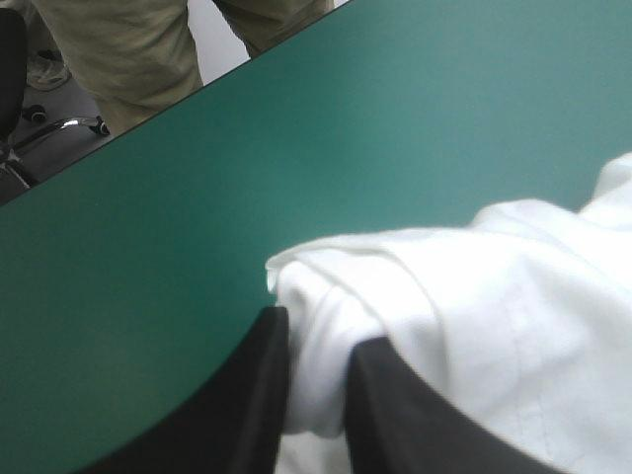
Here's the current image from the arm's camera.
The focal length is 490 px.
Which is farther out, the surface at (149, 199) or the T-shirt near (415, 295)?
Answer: The surface at (149, 199)
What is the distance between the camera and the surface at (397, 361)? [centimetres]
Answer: 8.9 cm
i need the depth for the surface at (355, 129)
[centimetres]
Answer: 31.6 cm
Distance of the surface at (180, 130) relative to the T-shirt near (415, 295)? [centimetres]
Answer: 28.7 cm
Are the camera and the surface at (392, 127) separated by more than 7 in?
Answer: Yes
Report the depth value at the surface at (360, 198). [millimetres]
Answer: 290 mm
